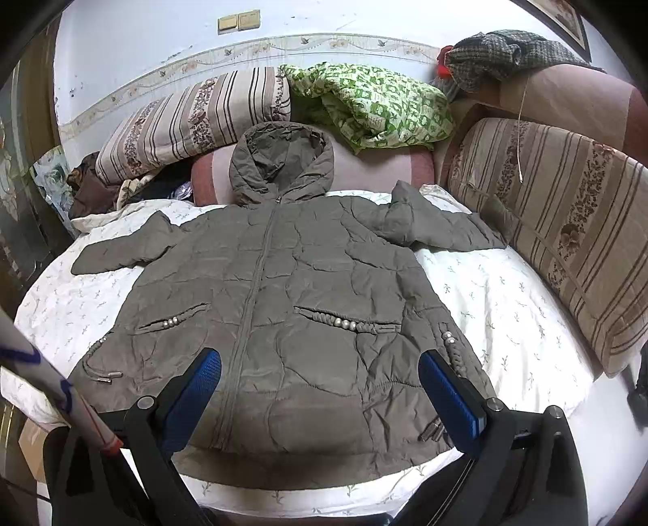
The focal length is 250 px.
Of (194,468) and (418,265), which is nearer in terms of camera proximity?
(194,468)

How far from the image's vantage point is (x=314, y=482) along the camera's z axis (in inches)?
6.84

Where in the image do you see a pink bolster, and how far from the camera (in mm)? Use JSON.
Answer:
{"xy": [376, 170], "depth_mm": 704}

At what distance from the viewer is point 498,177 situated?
1.674ft

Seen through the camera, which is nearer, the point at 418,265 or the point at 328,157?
the point at 418,265

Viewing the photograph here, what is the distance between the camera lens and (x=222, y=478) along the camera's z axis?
168mm

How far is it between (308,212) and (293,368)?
398mm

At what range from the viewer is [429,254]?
17.73 inches

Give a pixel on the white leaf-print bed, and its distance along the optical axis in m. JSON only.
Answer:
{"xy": [506, 307], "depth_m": 0.344}

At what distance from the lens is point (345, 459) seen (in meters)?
0.184

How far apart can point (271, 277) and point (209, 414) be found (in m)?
0.230

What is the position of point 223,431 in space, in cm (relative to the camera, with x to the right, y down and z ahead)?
(-9.4, 14.6, 19.6)

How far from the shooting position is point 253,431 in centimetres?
19.8

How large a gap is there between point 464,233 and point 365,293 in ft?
1.071

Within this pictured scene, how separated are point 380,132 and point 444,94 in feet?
1.271

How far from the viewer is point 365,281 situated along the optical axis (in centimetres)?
36.0

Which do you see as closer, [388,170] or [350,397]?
[350,397]

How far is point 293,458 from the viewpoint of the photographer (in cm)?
18.3

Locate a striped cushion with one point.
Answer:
(567, 227)

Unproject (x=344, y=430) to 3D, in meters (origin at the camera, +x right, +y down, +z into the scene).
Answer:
(0.022, 0.139, 0.199)

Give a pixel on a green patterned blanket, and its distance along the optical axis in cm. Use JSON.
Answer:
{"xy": [373, 105], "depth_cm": 53.4}

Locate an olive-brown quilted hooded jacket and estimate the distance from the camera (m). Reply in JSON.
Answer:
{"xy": [291, 283], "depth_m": 0.369}
